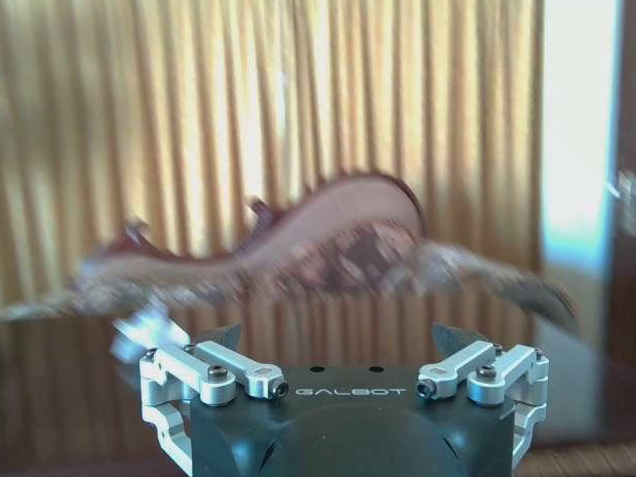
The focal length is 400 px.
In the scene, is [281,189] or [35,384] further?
[281,189]

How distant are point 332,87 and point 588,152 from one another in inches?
54.85

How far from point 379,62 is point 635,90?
131.9 cm

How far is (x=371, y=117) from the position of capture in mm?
2465

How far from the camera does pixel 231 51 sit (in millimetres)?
2319

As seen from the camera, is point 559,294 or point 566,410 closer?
point 566,410

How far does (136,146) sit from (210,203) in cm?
54.1

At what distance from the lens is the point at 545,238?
85.51 inches

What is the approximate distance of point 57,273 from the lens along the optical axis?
241.9 centimetres

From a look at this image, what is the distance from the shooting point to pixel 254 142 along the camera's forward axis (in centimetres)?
237.4

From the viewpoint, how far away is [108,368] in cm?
49.9

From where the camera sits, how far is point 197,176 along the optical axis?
238.5 cm

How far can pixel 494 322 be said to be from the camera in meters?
0.606

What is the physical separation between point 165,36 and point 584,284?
257.0 centimetres

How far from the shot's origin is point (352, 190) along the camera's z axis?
1913mm

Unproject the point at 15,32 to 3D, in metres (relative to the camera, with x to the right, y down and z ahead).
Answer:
(-1.678, -1.147, 2.212)

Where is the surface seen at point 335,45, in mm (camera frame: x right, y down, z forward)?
(107, -1156, 2393)

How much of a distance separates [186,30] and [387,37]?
1.181m

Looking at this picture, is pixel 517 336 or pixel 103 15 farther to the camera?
pixel 103 15

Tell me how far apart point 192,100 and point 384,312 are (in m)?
2.088

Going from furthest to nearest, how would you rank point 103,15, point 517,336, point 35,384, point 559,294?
point 103,15 → point 559,294 → point 517,336 → point 35,384

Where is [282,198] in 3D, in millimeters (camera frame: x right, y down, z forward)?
(-214, -243, 2442)

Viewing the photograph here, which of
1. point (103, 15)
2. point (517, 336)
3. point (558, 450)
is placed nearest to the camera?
point (558, 450)
